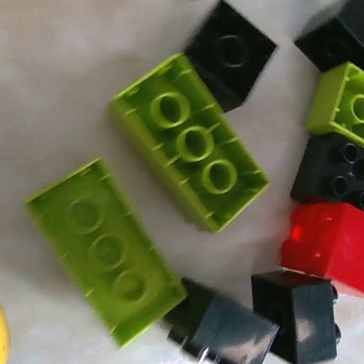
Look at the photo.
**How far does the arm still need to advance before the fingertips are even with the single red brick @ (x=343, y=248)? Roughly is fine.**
7 centimetres

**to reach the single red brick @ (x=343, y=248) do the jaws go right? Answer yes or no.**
Yes

